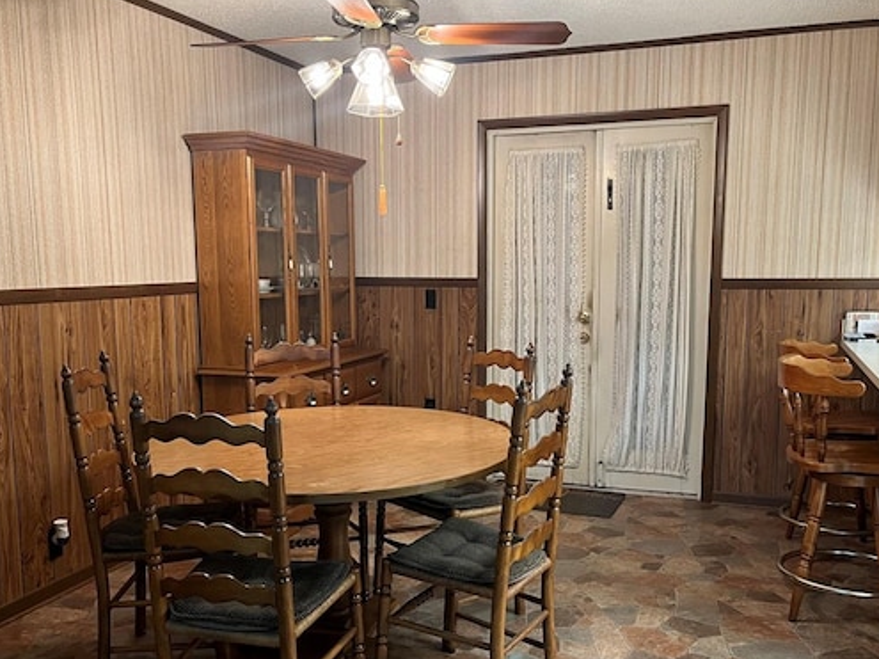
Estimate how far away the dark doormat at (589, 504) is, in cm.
473.0
